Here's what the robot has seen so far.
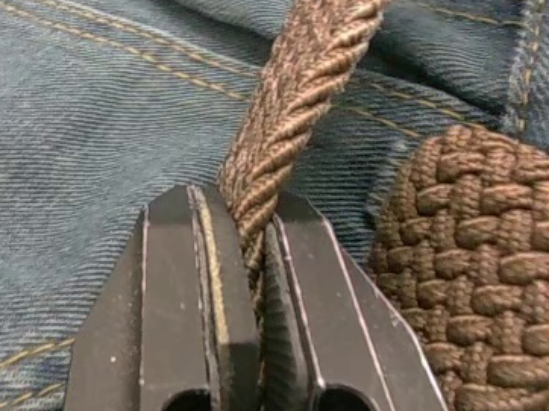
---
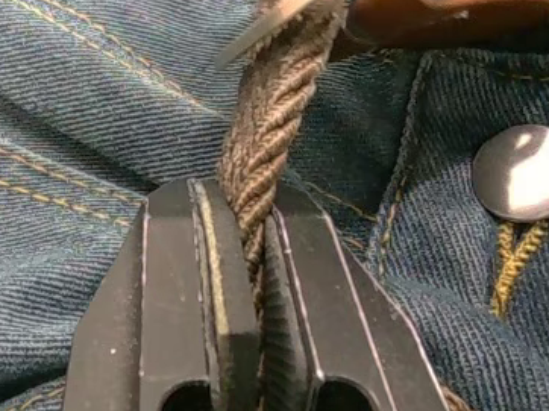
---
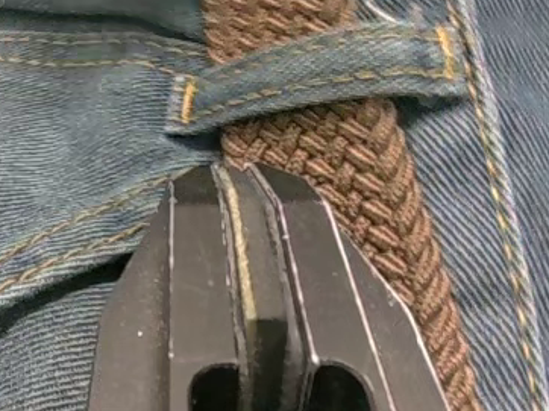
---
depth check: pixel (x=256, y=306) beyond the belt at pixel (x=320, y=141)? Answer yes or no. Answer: no
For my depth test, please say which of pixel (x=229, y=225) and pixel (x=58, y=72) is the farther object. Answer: pixel (x=58, y=72)
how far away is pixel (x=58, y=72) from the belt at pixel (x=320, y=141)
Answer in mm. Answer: 54 millimeters
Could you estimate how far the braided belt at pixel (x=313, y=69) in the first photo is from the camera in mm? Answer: 78 millimeters
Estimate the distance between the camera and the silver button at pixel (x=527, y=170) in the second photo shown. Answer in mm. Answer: 102 millimeters
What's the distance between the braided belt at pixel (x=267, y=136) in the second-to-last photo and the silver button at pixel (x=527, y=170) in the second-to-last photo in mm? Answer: 49 millimeters
